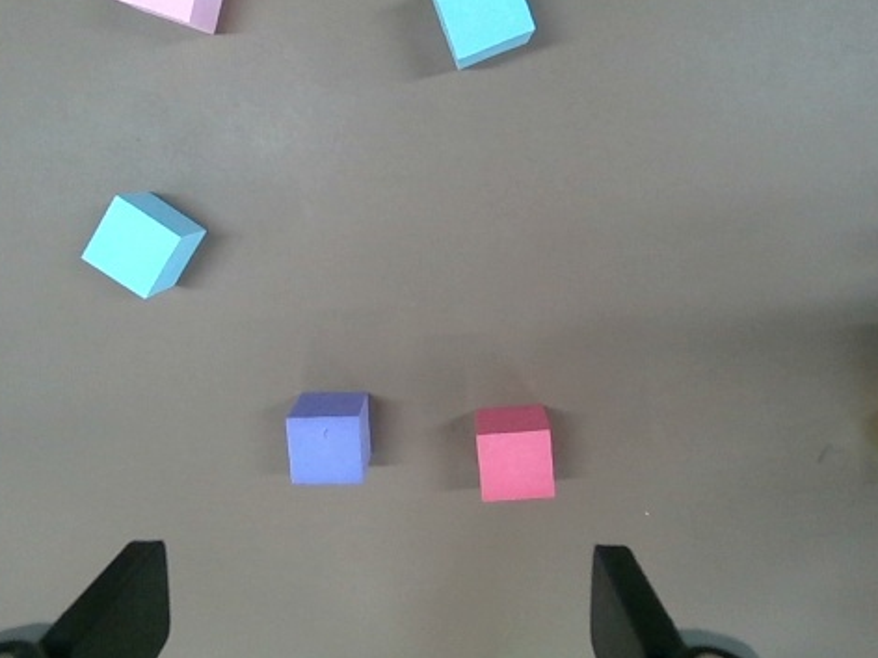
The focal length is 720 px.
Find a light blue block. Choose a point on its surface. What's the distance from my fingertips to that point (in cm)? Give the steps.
Where the fingertips would meet: at (378, 587), depth ≈ 16.4 cm
Light blue block: at (144, 242), depth ≈ 56.3 cm
Forward = object depth - fingertip depth = 56.3 - 16.4 = 39.9 cm
Right of the fingertips ≈ -20.9 cm
Down from the fingertips ≈ -11.9 cm
Distance = √(forward² + right² + down²) = √(39.9² + (-20.9)² + (-11.9)²) = 46.6 cm
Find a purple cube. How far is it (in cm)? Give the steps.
Location: (330, 447)
Edges: (328, 393), (328, 484)
Size in pixels = 484 - 393 = 91 px
True size ≈ 7.8 cm
Distance = focal length · true size / size in pixels = 720 · 7.8 / 91 = 61.7 cm
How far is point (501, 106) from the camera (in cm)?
58.6
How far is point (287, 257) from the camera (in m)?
0.62
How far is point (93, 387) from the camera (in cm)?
65.6
